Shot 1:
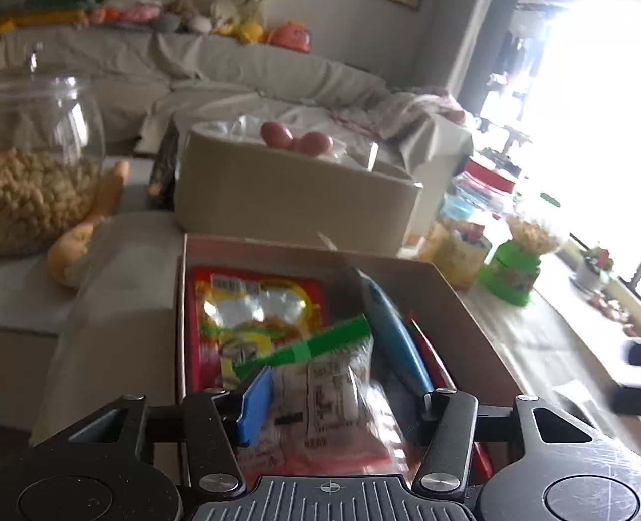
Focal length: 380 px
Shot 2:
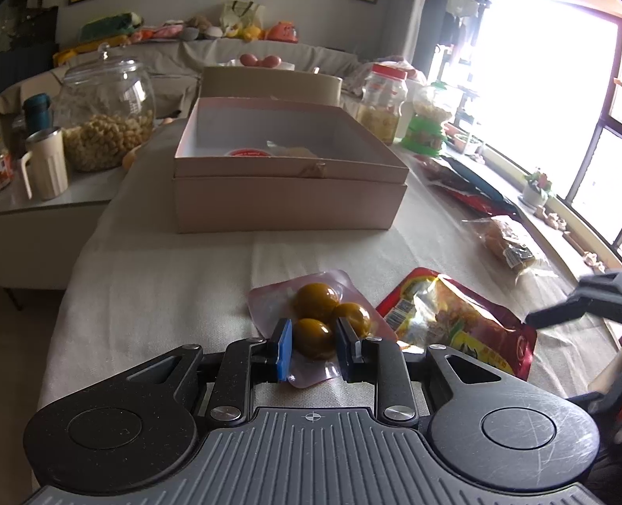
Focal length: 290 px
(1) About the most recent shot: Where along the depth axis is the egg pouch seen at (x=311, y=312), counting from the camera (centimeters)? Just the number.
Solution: 15.9
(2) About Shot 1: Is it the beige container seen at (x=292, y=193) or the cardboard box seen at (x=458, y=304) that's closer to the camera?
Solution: cardboard box
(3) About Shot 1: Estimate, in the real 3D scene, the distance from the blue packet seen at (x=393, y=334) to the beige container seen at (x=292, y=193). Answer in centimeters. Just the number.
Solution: 16.2
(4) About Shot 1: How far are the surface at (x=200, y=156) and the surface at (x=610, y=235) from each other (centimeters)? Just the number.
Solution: 310.9
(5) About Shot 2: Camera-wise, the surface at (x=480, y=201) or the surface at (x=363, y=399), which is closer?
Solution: surface at (x=363, y=399)
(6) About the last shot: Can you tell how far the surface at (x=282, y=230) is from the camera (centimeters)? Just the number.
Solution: 25.0
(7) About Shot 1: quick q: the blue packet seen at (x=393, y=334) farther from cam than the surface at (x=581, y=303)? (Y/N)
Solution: N
